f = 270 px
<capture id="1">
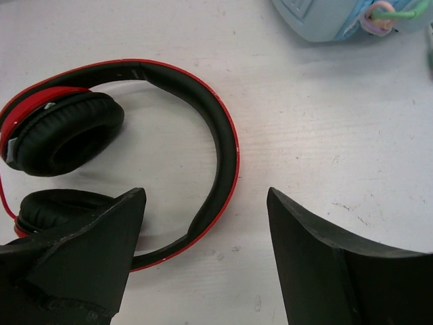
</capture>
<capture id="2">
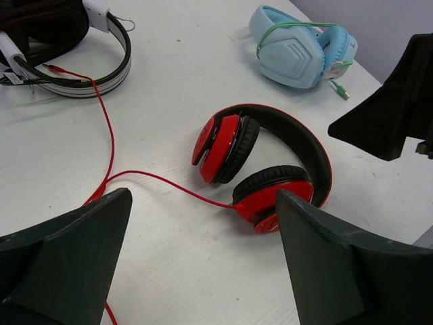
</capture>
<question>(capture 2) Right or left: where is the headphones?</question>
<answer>Right</answer>
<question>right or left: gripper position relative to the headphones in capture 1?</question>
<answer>Right</answer>
